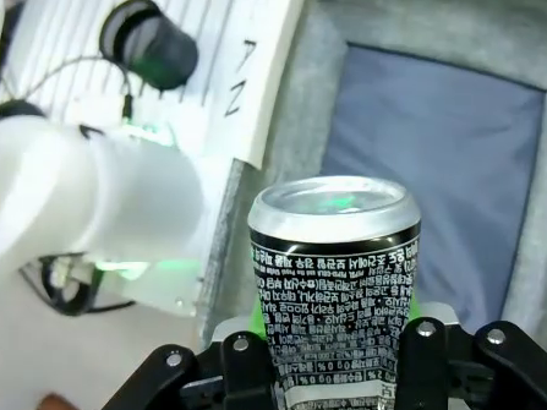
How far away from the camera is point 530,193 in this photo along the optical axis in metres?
0.300

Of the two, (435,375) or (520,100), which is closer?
(435,375)

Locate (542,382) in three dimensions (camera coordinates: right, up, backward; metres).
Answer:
(0.058, -0.040, -0.080)

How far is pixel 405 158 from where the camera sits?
0.333 metres

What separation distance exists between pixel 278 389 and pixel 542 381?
0.220 feet

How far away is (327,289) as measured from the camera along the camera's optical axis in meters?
0.102

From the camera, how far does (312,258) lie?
10.0cm

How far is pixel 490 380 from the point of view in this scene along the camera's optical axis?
0.308 ft

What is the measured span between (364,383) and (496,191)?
250 millimetres

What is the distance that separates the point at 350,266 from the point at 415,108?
10.53 inches

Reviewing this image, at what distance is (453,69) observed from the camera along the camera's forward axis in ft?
1.063

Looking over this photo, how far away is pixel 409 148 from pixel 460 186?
50mm

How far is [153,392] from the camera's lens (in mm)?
96

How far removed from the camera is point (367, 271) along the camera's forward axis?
100 millimetres

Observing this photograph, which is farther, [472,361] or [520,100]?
[520,100]

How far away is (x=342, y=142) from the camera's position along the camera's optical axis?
0.352 m

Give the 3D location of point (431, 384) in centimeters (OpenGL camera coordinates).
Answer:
(3.4, -4.0, -8.9)

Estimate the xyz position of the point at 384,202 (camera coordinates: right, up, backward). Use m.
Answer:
(0.028, 0.001, -0.109)

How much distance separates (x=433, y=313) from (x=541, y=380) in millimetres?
41

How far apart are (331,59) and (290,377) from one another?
11.31 inches

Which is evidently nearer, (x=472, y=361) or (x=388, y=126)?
(x=472, y=361)
